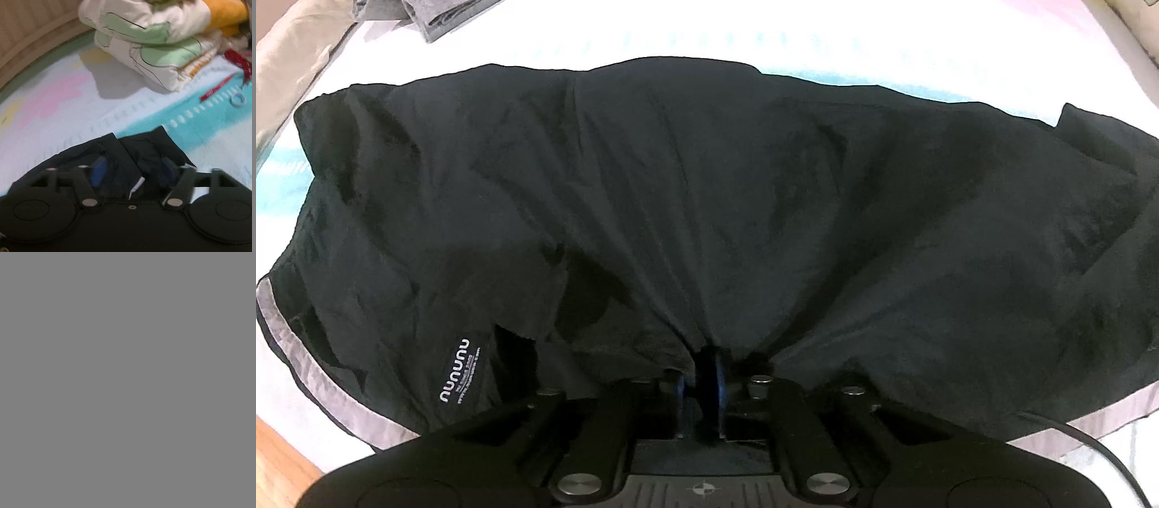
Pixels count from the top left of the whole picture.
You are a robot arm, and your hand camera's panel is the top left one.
The pastel bedsheet near (54, 101) and the red ribbon near (236, 64) are 21.5 inches apart.
A string stretched from the point at (112, 68) to the point at (131, 98) would measure 7.1 inches.
Of the red ribbon near (236, 64) and the pastel bedsheet near (54, 101), the camera is farther from the pastel bedsheet.
The distance from the camera to the point at (131, 98) is 12.3 inches.
The camera is separated from the point at (95, 128) by 11.3 inches.
